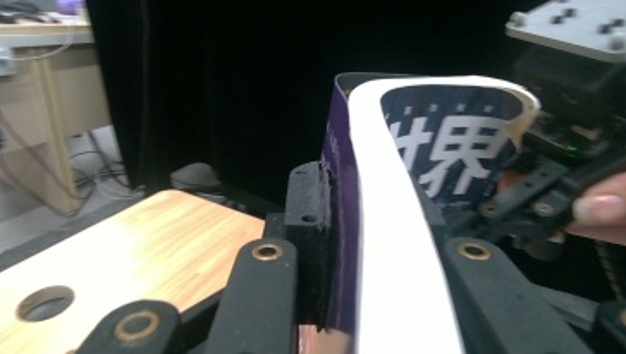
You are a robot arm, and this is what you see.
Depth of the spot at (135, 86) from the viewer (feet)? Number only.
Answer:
4.4
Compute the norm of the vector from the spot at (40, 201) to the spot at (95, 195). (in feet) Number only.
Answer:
0.7
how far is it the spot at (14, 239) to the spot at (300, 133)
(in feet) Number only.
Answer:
3.7
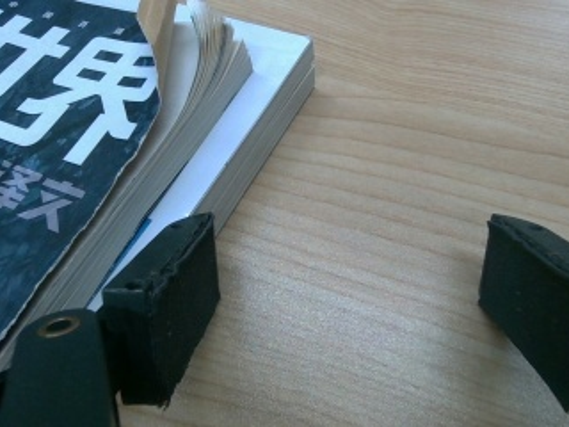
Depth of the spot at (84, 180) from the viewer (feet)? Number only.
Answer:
0.3
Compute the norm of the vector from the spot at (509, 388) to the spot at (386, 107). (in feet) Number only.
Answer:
0.3
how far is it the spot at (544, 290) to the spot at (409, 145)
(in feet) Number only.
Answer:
0.2
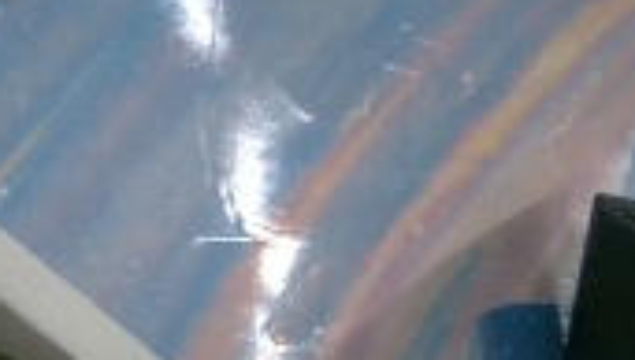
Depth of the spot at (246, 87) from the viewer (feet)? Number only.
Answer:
0.3
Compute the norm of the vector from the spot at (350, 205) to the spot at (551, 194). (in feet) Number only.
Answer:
0.1
